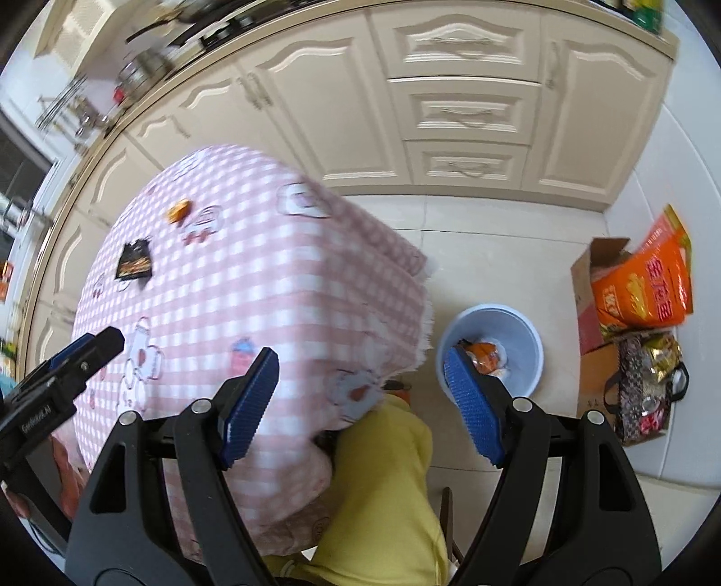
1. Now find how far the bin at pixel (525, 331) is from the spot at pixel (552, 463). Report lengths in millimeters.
Looks like 501 mm.
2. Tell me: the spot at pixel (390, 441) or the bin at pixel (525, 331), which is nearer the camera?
The spot at pixel (390, 441) sits closer.
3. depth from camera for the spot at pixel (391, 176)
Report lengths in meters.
0.980 m, roughly.
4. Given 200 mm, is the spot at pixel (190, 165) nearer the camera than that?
no
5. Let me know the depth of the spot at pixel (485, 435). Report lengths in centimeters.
Somewhere near 7.0 cm.
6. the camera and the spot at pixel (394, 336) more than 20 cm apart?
yes
